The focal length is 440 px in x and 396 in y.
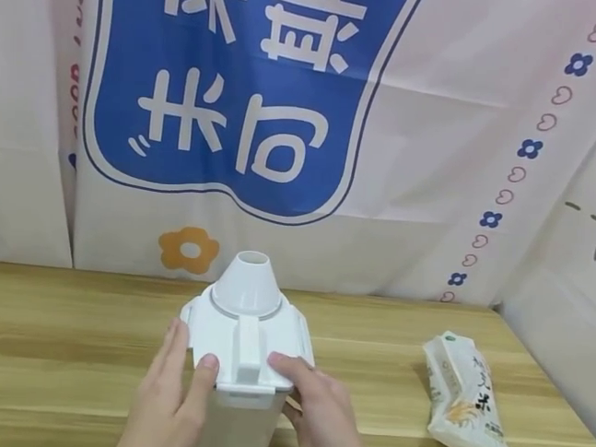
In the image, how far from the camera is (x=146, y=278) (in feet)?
2.43

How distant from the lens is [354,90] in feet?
2.06

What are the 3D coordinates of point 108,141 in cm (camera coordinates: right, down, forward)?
(-26.4, -12.6, 59.5)

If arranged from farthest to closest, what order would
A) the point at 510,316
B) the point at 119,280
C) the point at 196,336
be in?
the point at 510,316, the point at 119,280, the point at 196,336

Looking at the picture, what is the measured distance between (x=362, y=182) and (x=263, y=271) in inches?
11.20

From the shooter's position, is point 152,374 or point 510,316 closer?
point 152,374

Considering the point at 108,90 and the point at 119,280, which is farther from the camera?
the point at 119,280

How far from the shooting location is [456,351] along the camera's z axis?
614 millimetres

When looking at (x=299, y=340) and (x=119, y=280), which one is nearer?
(x=299, y=340)

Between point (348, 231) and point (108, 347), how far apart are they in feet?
1.38

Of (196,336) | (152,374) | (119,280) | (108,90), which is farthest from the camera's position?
(119,280)

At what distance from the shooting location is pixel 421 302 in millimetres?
847

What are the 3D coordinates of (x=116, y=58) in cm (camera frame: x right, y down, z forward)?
(-22.6, -22.7, 53.9)

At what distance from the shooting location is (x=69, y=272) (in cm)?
70.0

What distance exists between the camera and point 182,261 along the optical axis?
0.72 meters

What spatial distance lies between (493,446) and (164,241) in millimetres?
536

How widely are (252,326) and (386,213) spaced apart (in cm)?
38.2

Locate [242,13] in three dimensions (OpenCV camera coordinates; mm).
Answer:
(-65, -267, 514)

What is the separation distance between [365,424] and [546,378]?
329mm

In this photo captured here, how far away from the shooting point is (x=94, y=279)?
697mm

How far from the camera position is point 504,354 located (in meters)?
0.74

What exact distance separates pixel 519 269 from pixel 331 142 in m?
0.46

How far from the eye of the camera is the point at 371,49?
60.0cm
